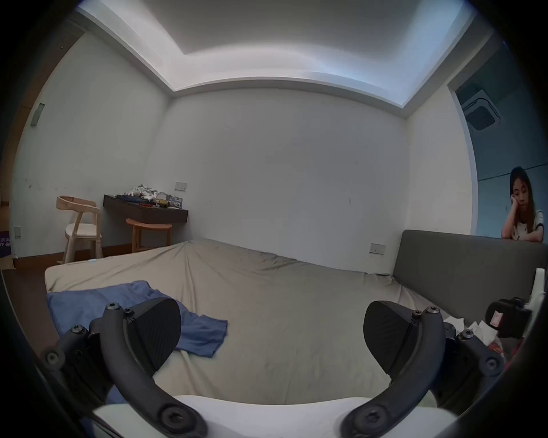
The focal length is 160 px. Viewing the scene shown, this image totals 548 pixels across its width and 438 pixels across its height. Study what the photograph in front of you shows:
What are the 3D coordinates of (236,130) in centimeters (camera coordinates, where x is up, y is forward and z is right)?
(96.0, 155.3, -40.8)

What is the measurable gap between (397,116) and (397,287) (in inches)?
74.46

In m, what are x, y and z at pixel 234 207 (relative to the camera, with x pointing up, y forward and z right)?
(0.124, 1.554, -0.393)

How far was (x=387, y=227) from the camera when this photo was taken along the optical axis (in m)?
1.361

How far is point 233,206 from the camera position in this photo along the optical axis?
5.100ft

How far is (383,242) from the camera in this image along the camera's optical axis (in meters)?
1.365

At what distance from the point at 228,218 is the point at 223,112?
1.256m

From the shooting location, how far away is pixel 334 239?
56.45 inches

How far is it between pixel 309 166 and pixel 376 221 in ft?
2.791

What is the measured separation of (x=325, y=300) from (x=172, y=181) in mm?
1924

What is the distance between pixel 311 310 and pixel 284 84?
2.099m

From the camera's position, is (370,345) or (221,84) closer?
(370,345)

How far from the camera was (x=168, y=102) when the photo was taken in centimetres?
167.7

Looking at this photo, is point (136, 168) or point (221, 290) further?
point (136, 168)

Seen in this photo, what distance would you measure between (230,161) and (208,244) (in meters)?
0.853

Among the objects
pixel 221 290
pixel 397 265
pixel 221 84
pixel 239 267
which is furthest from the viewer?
pixel 221 84

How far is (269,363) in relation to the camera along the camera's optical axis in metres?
0.313

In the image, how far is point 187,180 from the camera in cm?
162.5

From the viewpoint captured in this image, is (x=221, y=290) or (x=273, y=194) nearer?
(x=221, y=290)

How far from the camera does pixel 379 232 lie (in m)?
1.374

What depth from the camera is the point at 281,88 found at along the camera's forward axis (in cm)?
149.8

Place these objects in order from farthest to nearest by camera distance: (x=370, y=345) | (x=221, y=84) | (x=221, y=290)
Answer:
(x=221, y=84) > (x=221, y=290) > (x=370, y=345)

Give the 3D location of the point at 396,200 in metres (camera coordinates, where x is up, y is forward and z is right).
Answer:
(0.199, 1.346, 1.245)
